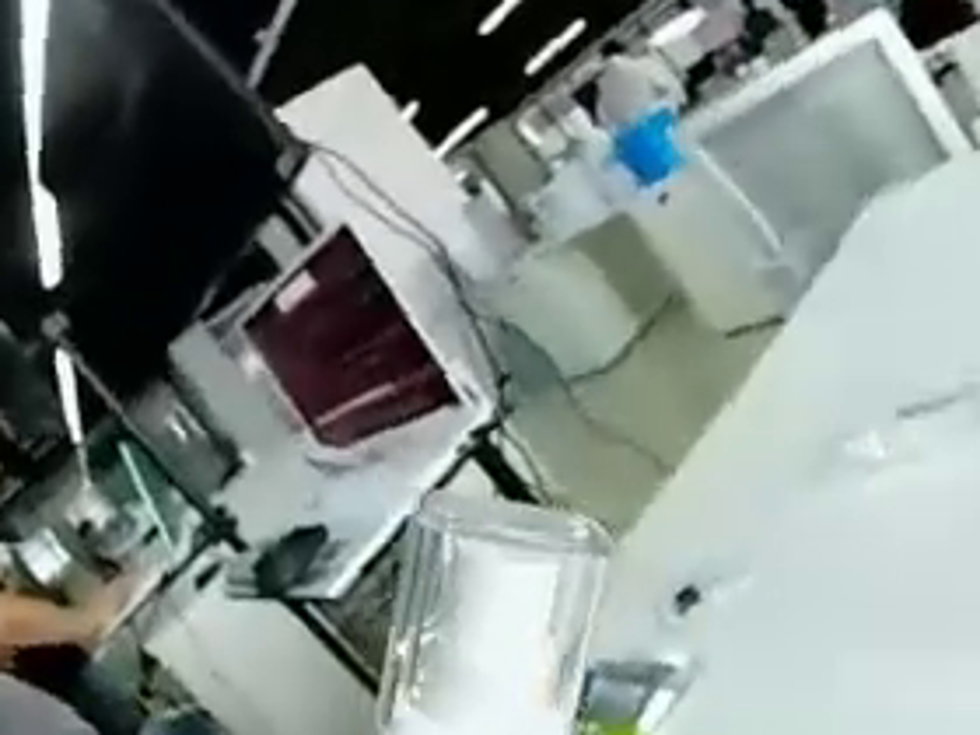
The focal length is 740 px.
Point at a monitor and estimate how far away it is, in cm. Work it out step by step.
Location: (358, 369)
Endpoints: (290, 271), (393, 426)
Size in the image = sqrt((393 - 290)^2 + (426 - 271)^2) = 186 px
Physical size: about 21.2 cm
Depth = focal length * physical size / size in the image = 740 * 21.2 / 186 = 84.3 cm
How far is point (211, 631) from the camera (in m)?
1.668
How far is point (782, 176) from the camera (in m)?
1.056
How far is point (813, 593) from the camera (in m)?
0.402
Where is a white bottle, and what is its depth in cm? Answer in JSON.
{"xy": [498, 579], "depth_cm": 9.0}
